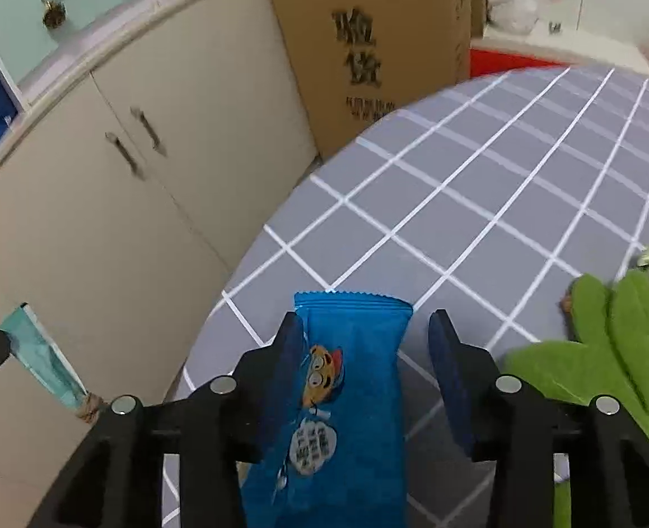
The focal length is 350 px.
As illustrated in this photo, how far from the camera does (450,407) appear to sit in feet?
0.288

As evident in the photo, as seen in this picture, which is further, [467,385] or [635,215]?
[635,215]

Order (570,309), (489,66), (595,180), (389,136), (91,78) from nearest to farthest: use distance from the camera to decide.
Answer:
(570,309) < (595,180) < (389,136) < (91,78) < (489,66)

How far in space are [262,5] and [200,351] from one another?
89.7cm

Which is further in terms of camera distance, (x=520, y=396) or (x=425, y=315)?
(x=425, y=315)

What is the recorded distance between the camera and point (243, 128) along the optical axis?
838 millimetres

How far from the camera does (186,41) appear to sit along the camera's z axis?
58.3 cm

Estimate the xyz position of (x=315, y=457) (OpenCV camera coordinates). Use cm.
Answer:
(-0.5, 6.3, 10.1)

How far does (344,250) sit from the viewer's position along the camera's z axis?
162mm

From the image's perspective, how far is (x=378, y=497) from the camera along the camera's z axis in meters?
0.091

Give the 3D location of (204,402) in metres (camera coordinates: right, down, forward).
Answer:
(-0.029, 0.033, 0.075)

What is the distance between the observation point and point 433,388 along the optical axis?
0.390 ft

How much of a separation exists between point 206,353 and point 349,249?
0.273 feet

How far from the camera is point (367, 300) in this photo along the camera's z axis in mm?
139

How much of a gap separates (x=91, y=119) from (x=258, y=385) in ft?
2.091

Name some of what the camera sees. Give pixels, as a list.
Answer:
- thin teal wrapper (42, 355)

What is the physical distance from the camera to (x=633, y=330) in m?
0.088

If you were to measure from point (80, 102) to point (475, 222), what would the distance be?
64.3 cm
